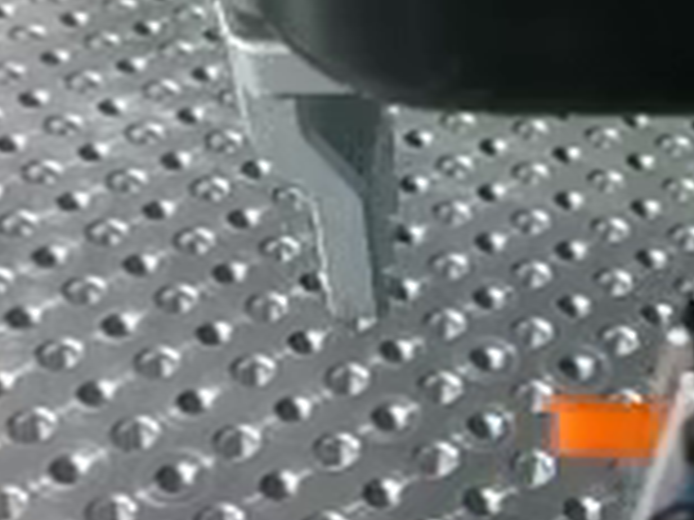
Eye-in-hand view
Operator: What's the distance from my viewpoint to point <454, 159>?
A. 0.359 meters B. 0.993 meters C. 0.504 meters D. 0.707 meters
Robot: A
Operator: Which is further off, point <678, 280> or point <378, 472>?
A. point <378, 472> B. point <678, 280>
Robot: B
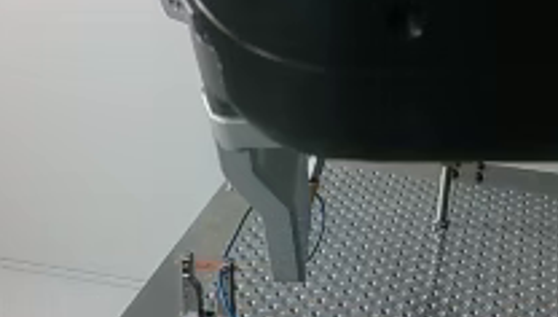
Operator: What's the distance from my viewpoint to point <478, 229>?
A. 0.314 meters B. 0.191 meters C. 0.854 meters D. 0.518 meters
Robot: C
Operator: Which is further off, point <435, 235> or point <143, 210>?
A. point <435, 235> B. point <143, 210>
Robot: B
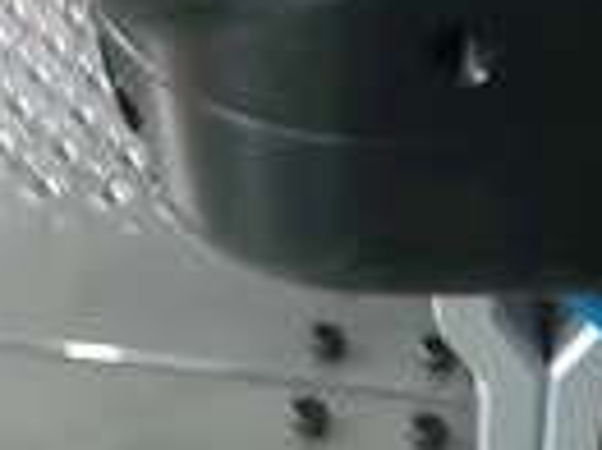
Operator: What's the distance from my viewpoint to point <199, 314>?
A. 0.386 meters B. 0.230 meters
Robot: A
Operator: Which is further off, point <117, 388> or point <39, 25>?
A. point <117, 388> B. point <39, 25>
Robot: B
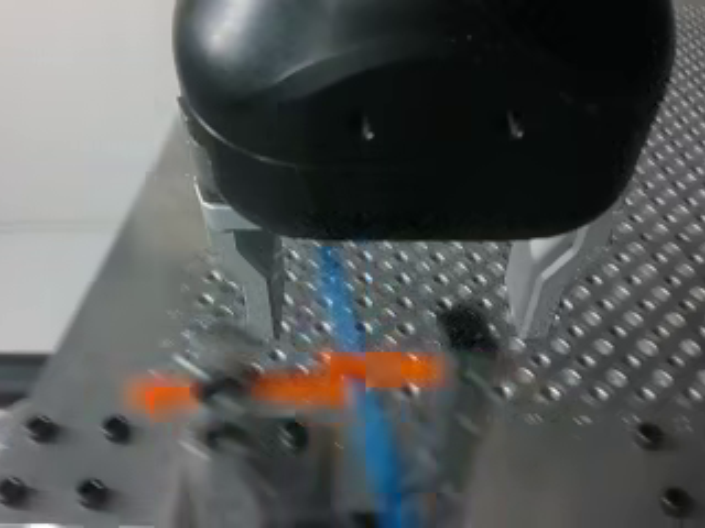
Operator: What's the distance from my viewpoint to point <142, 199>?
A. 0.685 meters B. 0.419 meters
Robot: B
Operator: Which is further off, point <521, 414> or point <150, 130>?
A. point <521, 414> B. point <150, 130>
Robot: B
